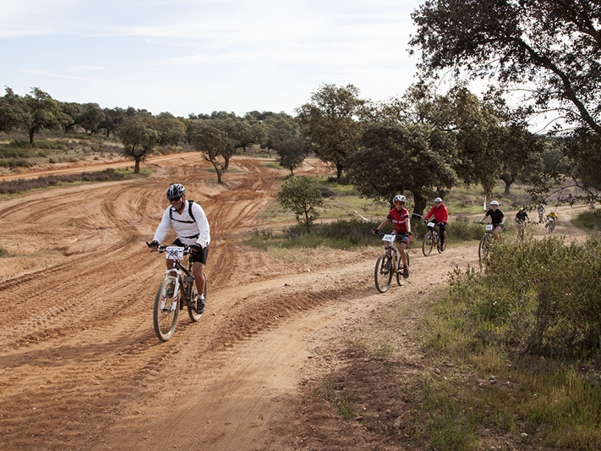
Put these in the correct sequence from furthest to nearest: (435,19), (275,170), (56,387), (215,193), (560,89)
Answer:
(275,170), (215,193), (435,19), (560,89), (56,387)

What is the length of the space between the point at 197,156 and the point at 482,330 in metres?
62.6

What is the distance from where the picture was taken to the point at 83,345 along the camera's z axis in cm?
686

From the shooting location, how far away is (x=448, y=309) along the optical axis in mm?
8095

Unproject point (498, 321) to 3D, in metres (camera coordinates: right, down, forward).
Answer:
(3.23, 1.57, 7.17)

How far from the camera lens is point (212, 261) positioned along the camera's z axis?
13714mm

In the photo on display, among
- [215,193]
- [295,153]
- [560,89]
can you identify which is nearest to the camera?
[560,89]

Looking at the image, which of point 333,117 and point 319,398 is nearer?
point 319,398

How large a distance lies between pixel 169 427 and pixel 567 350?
5101 mm

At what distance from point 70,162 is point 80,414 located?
45949 millimetres

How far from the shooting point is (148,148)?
39.8 m

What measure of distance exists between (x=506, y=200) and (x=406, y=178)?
106ft

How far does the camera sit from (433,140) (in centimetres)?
1996

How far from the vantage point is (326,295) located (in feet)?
33.3

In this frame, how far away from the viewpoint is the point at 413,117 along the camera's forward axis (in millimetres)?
23895

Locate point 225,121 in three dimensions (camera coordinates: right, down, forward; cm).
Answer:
(-1012, -1403, 6006)

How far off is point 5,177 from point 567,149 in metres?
37.1

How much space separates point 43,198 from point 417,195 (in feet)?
67.0

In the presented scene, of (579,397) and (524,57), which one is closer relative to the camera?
(579,397)

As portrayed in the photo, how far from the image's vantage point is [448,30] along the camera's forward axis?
776 cm

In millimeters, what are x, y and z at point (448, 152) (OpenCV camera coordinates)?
(6654, -3267, 19790)

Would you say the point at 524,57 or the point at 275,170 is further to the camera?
the point at 275,170

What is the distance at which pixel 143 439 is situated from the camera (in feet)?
14.8
